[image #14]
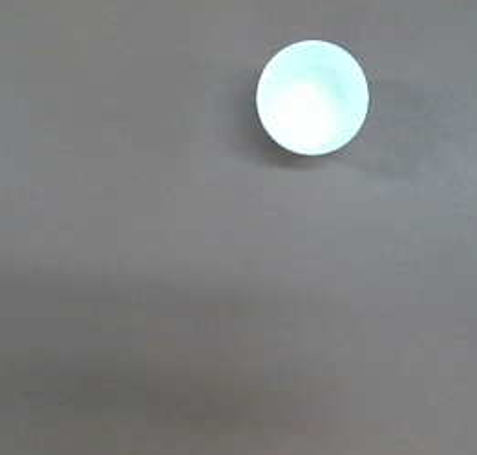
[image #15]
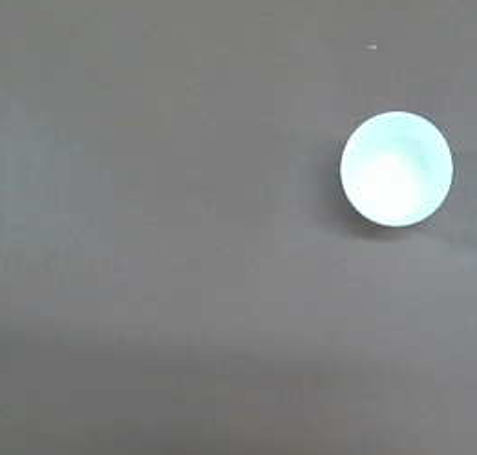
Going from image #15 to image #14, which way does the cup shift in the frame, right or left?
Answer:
Left
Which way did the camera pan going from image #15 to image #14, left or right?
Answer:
Right
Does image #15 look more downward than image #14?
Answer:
No
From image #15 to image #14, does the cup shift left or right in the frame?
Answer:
Left
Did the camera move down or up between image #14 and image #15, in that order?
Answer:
Up
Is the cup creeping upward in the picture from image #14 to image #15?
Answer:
No
